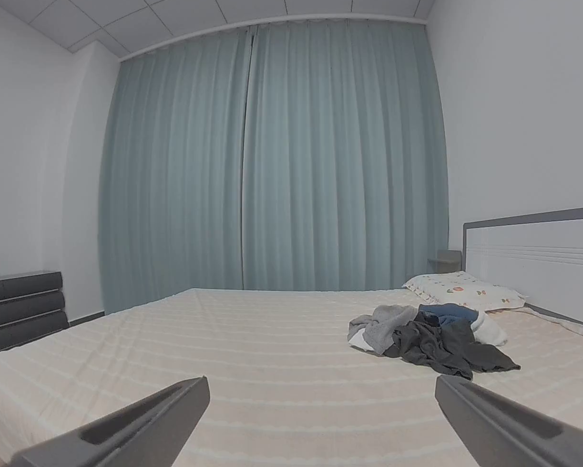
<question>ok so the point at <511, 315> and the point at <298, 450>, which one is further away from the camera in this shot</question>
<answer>the point at <511, 315></answer>
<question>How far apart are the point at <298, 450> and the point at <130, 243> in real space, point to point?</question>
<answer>2.477 m</answer>
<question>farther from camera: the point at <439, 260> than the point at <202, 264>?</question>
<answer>no</answer>
